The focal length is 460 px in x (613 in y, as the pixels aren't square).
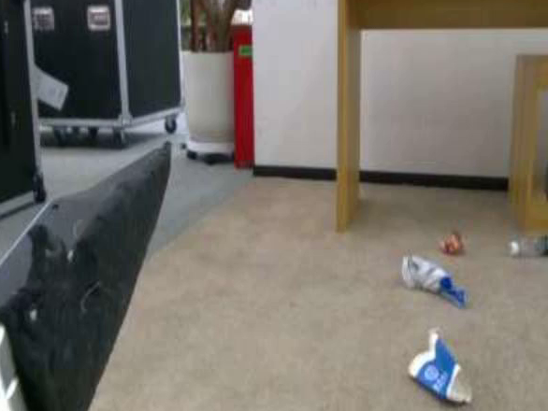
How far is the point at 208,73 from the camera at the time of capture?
2.444 meters

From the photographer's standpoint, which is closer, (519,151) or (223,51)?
(519,151)

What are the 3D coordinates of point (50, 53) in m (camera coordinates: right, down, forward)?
(-1.349, -0.697, 2.886)

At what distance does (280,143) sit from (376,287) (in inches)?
43.45

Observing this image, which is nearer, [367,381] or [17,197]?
[367,381]

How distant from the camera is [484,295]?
1139 mm

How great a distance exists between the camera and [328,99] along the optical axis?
2.091m

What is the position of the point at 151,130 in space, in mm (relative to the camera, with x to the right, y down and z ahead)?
(-876, -416, 3421)

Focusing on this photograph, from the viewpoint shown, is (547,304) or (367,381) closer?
(367,381)

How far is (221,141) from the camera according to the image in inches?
99.28

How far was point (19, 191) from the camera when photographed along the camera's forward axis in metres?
1.926

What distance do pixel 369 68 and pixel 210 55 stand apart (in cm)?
86.4

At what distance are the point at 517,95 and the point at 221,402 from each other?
4.910 ft

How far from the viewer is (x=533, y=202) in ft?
4.872

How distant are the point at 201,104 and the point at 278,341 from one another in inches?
64.68

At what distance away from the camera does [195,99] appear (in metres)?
2.496

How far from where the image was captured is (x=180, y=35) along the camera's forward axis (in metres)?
3.392

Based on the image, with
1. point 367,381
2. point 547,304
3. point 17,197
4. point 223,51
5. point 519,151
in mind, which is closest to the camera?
point 367,381

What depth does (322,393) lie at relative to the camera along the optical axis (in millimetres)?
869

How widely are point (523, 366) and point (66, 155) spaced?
2616 millimetres

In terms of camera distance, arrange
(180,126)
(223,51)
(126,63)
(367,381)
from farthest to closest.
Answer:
(180,126) > (126,63) > (223,51) > (367,381)

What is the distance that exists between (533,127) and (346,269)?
30.22 inches

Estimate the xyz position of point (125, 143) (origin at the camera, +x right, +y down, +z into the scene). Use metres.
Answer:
(-0.932, -0.302, 3.010)
